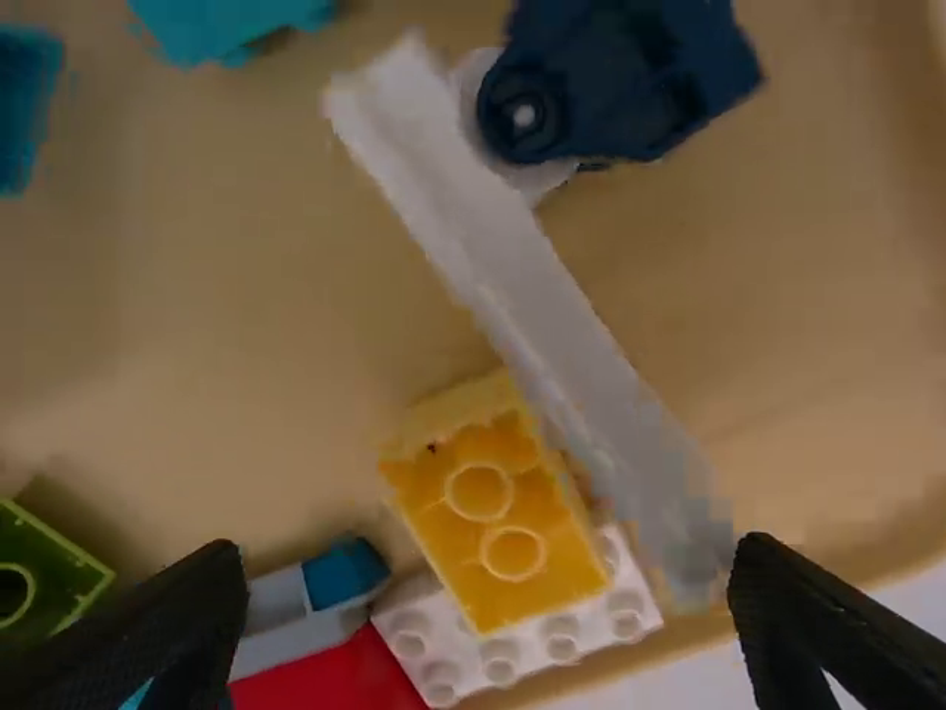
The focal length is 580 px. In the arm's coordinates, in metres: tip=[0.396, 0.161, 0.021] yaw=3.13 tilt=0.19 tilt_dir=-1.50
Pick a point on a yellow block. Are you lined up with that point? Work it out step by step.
Yellow block: at (491, 506)
Spot straight below the gripper: (490, 504)
Gap right in the picture ~ 0.000 m
Gap up in the picture ~ 0.000 m
Picture right, in the arm's axes = (cos(yaw), sin(yaw)) = (cos(3.13), sin(3.13)) = (-1.000, 0.012)
Picture up, in the arm's axes = (-sin(yaw), cos(yaw)) = (-0.012, -1.000)
Move = gap right * picture right + gap up * picture up = 0.000 * (-1.000, 0.012) + 0.000 * (-0.012, -1.000) = (0.000, 0.000) m
New position = tip + move = (0.396, 0.161) + (0.000, 0.000) = (0.396, 0.161) m
Length of the move = sqrt(0.000**2 + 0.000**2) = 0.000 m
Lined up (within 0.02 m)? 0.000 < 0.02, so yes
